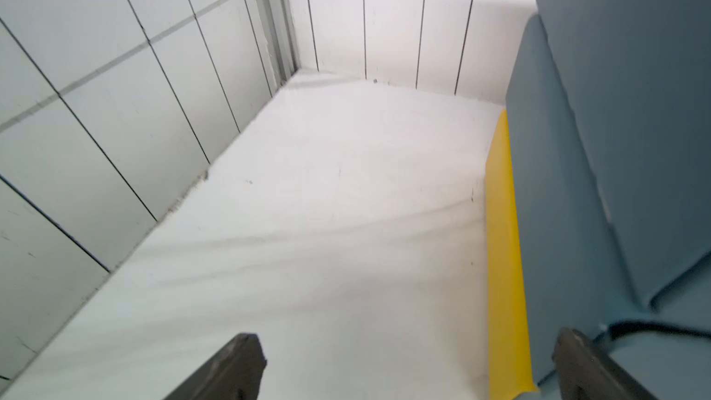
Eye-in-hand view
Along the gripper's own axes, the yellow strip at (x=511, y=382) is offset from the fingertips by 6 cm to the right, 7 cm down and 3 cm forward.
